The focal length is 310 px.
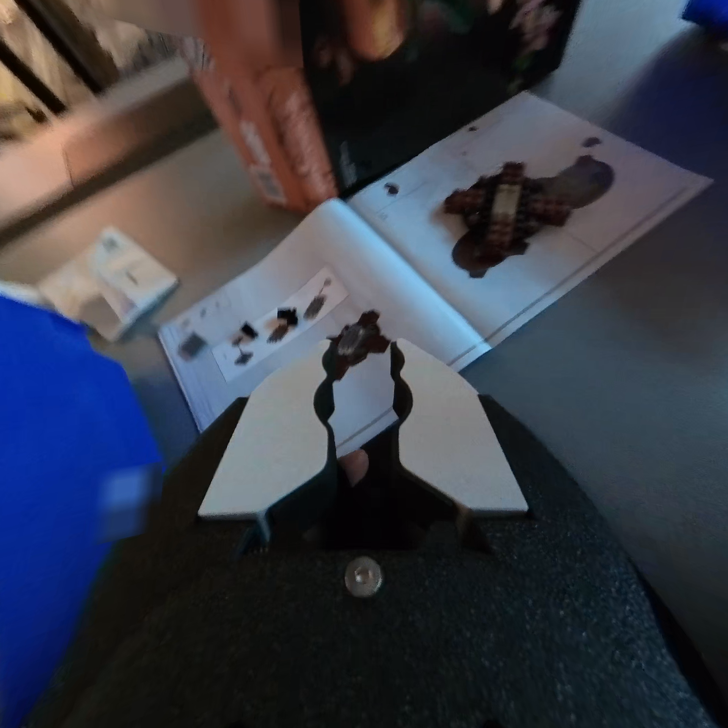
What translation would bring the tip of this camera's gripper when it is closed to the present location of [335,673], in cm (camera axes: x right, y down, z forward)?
(-0.4, 4.9, -10.4)

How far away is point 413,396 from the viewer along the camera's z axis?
0.094 m

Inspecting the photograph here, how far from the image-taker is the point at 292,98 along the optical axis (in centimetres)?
19.1

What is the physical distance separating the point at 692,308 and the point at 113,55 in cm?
312.1

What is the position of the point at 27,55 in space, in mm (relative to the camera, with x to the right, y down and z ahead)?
(-2450, -2251, 2226)

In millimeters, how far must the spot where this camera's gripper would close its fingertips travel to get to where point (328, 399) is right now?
45

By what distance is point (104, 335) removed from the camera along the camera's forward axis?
25.7 cm

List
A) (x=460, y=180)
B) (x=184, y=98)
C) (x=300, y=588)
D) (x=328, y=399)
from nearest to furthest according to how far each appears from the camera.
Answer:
(x=300, y=588), (x=328, y=399), (x=460, y=180), (x=184, y=98)

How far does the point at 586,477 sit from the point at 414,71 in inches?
11.23

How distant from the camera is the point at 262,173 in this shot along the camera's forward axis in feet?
0.806

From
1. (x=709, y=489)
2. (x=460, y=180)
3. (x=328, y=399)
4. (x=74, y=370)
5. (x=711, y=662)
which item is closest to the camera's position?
(x=328, y=399)

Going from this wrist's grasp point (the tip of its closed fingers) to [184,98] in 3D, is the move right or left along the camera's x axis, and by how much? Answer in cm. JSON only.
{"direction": "left", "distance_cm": 22.0}

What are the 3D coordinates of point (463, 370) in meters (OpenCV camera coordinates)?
(0.065, 0.004, 0.200)

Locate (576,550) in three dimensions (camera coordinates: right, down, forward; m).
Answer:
(0.039, 0.034, 0.056)

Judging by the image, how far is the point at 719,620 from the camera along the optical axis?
138mm

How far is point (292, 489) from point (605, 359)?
0.204 meters

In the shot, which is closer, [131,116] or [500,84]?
[500,84]

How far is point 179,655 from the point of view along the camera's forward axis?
42 mm

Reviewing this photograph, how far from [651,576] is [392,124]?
0.324 meters

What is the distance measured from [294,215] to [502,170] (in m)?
0.175

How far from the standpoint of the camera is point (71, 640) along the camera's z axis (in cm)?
10.6

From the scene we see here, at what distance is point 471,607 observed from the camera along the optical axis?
46 millimetres

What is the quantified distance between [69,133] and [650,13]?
0.656 m

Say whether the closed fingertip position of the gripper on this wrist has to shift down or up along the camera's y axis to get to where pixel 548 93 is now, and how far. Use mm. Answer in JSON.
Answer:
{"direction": "up", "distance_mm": 232}

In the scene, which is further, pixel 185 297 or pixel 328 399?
pixel 185 297

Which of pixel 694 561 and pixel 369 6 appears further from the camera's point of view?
pixel 369 6

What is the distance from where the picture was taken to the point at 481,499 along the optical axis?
6.5 centimetres
